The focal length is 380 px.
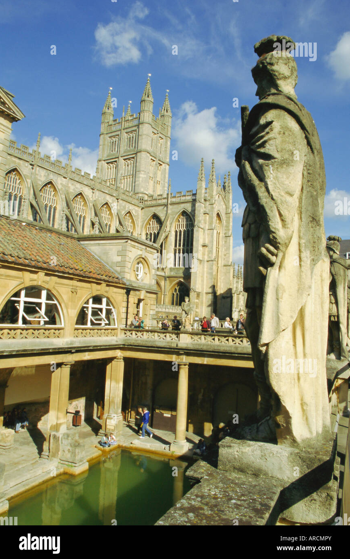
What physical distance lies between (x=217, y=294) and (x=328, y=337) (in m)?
41.9

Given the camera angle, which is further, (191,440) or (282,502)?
(191,440)

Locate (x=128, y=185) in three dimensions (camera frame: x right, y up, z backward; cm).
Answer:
(-769, 1558, -6306)

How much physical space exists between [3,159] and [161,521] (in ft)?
70.5

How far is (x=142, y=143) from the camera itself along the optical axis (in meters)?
62.4

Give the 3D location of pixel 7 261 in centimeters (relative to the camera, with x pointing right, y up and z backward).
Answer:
(-572, 61, -1298)

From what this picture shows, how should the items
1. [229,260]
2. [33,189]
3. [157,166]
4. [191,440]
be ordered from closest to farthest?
[191,440]
[33,189]
[229,260]
[157,166]

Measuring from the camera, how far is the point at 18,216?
33.3 meters

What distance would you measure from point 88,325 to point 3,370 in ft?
13.3

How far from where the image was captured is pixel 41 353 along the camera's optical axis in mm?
14373

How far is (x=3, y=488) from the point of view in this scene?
12.0 m

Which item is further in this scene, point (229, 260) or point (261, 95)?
point (229, 260)

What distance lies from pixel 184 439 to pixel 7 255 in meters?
11.5

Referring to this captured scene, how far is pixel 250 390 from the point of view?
1975 cm

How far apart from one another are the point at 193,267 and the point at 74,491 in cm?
3428

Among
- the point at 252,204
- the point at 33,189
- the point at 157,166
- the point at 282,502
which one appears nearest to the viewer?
the point at 282,502

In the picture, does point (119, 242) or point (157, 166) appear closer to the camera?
point (119, 242)

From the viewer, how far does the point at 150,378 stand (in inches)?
872

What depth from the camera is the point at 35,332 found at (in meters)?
14.1

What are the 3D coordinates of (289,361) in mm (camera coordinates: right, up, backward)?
(888, -632, -2936)

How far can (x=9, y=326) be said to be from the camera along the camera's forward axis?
1301 cm
